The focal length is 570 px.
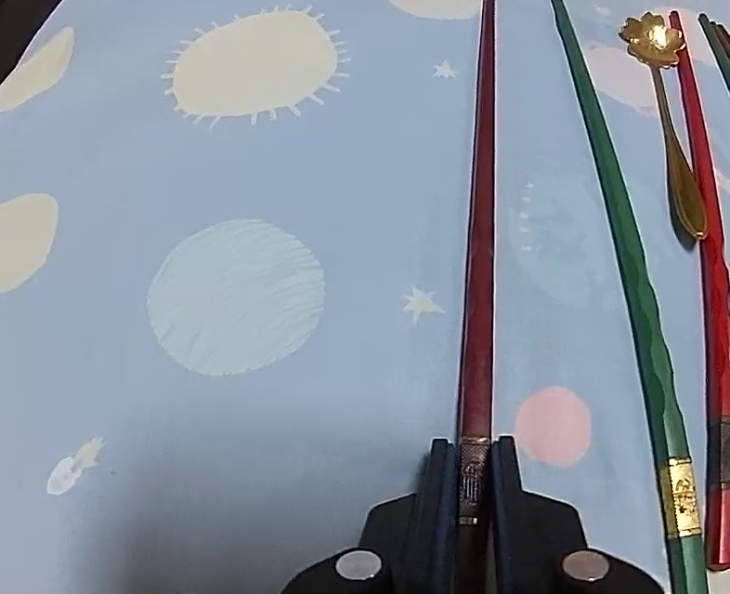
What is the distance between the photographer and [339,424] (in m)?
0.129

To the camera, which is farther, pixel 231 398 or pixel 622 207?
pixel 622 207

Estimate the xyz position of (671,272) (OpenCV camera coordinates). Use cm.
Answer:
(8.8, -0.7, 14.8)

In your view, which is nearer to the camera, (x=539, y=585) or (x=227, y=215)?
(x=539, y=585)

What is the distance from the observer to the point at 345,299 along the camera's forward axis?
145mm

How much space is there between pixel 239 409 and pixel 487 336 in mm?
63

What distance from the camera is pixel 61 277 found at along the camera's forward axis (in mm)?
150

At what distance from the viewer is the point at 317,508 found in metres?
0.120

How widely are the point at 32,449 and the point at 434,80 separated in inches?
6.61

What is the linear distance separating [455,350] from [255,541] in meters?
0.066

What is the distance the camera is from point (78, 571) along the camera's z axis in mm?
112

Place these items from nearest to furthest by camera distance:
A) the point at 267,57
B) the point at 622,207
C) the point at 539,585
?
the point at 539,585 → the point at 622,207 → the point at 267,57

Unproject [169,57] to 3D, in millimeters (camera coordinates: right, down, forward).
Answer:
(-77, -89, 194)

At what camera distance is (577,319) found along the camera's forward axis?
14.1 cm

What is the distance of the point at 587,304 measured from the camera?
0.471 feet

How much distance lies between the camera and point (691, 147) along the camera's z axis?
17.3 centimetres

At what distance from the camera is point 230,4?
0.210 m

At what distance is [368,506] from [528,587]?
53mm

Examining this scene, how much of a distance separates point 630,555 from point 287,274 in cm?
10.9

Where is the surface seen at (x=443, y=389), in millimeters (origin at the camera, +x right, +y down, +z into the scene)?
(18, 22, 133)

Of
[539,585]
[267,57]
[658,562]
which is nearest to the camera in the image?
[539,585]

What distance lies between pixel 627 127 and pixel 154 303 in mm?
161
